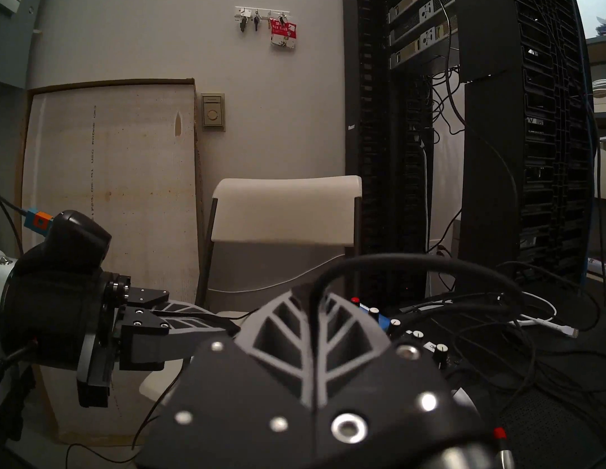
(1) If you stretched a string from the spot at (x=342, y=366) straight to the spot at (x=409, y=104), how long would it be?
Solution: 46.7 inches
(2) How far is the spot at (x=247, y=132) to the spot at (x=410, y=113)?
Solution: 26.0 inches
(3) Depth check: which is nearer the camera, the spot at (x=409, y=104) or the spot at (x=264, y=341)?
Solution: the spot at (x=264, y=341)
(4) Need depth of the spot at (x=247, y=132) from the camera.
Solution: 40.8 inches
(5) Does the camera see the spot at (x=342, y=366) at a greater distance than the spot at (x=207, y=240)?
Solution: no
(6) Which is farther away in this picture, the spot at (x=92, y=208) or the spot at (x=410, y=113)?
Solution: the spot at (x=410, y=113)
